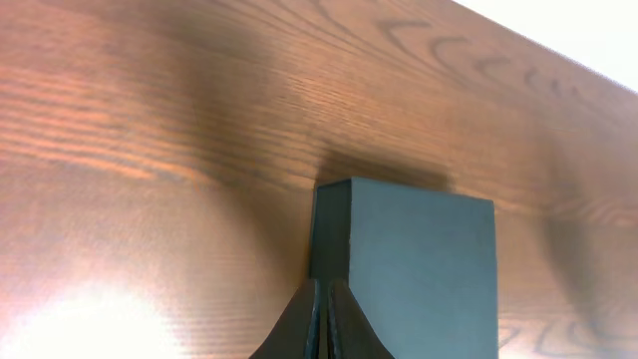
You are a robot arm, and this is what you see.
the spot at pixel [69, 18] observed depth:
11.5 inches
the spot at pixel [555, 76] observed depth:
25.7 inches
the spot at pixel [190, 21] observed depth:
13.4 inches
the spot at pixel [561, 281] observed depth:
22.5 inches
the spot at pixel [75, 273] observed depth:
10.6 inches
